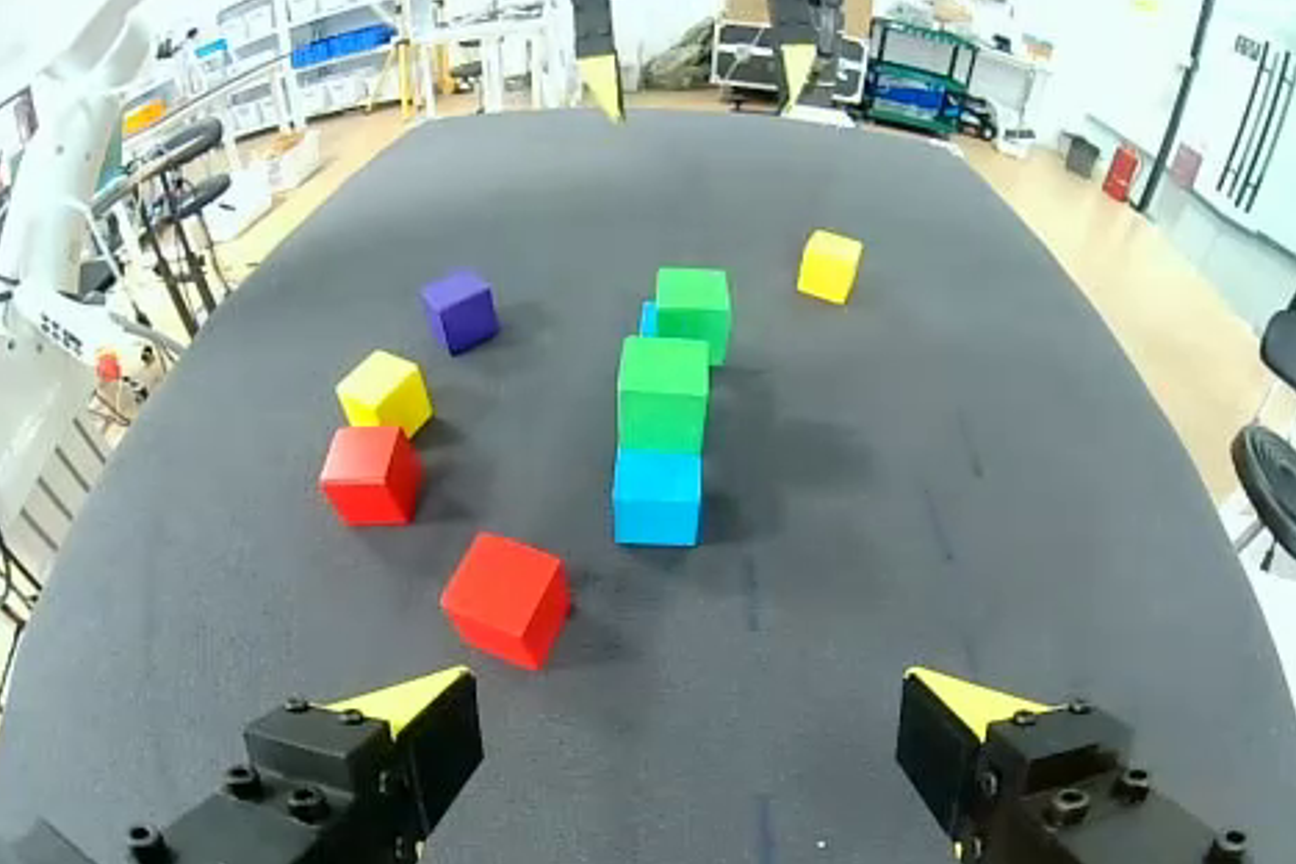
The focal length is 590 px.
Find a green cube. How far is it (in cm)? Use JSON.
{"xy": [666, 369], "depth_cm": 19.4}
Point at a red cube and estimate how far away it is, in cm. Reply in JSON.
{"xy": [369, 477], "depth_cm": 19.1}
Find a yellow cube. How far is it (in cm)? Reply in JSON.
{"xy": [380, 394], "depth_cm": 21.8}
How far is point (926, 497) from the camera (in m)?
0.246
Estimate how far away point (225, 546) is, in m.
0.195
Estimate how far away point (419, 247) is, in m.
0.358
